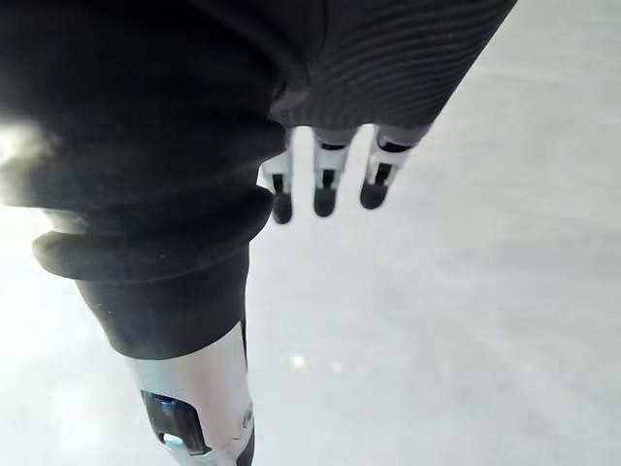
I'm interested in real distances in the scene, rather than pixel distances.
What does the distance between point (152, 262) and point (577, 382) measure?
0.196 meters

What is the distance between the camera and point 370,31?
63 mm

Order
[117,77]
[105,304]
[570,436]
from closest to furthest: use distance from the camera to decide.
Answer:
[117,77] < [105,304] < [570,436]

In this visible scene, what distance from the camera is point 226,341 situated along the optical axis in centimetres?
7.7

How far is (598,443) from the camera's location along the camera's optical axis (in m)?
0.131

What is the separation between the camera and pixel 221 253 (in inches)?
2.39

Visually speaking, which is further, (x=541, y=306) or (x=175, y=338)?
(x=541, y=306)

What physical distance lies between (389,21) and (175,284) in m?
0.071

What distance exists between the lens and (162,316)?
0.065m

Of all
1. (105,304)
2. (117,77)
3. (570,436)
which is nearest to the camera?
(117,77)

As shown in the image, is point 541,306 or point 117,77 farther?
point 541,306

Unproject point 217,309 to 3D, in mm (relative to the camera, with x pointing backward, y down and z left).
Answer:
(-71, 16, 21)

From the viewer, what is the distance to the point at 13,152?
0.136ft

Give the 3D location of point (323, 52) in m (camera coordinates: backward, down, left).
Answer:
(-0.068, -0.044, -0.005)

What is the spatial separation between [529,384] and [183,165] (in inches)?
7.47

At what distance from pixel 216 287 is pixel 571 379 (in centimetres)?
18.0

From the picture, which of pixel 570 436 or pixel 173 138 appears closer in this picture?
pixel 173 138

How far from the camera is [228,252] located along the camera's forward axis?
6.2 centimetres

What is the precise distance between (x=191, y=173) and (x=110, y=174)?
1.2 cm

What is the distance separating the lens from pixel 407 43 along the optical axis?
0.066 meters

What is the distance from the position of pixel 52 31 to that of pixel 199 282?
0.046 metres

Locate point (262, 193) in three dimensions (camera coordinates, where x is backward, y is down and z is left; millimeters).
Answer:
(-68, -12, 10)

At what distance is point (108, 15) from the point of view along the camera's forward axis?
0.035m
